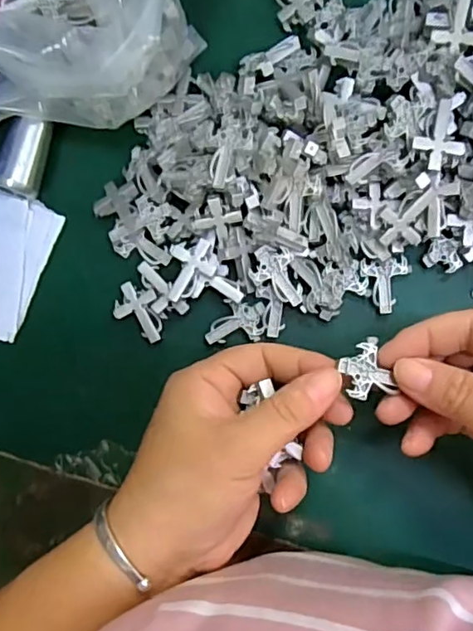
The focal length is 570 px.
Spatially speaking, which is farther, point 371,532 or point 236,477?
point 371,532

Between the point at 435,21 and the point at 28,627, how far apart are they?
342mm

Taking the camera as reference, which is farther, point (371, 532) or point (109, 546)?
point (371, 532)

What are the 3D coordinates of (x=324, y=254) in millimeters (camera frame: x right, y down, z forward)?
(46, -31, 300)

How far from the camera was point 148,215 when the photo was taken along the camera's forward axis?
304 millimetres

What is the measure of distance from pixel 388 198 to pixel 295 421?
0.134m

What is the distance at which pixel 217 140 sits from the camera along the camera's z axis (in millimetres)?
284

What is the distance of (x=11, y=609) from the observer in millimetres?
231

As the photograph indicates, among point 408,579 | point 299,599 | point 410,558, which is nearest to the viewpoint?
point 299,599

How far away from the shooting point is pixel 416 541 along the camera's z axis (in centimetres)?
29.6

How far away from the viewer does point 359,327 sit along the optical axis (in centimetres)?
30.6

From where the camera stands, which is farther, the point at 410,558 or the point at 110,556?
the point at 410,558

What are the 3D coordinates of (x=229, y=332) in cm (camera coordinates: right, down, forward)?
(-0.4, 1.0, 30.4)

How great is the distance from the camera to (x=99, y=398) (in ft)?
1.015

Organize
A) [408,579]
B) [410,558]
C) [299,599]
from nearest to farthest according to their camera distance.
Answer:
[299,599], [408,579], [410,558]

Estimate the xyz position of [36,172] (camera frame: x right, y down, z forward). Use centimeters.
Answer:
(-10.5, -7.4, 30.6)

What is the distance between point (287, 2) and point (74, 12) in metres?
0.116

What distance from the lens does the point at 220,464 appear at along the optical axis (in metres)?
0.220

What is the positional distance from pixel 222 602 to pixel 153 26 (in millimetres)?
237

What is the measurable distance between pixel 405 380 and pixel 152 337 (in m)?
0.135

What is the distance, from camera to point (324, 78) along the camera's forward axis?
0.311m

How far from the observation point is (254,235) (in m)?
0.296

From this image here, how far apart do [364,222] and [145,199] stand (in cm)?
11.5
